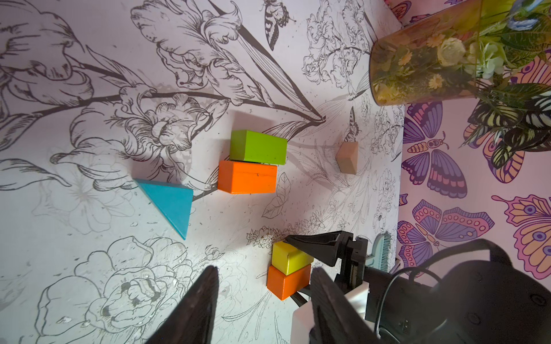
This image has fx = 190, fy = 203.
[request] Sliding the green block at (257, 147) straight sideways in the image until it meets the teal triangle at (168, 202), which direction would it travel: right or left?
[reply] left
[request] If this photo were turned upside down, would the green block at (257, 147) show up to the left or right of the tan wedge at (347, 157)?
[reply] right
[request] If the image were flipped top-to-bottom, would the teal triangle at (168, 202) lie to the left or right of the tan wedge at (347, 157)?
[reply] left
[request] Dragging both straight at the camera, does the teal triangle at (168, 202) reach it before the tan wedge at (347, 157)?
[reply] yes
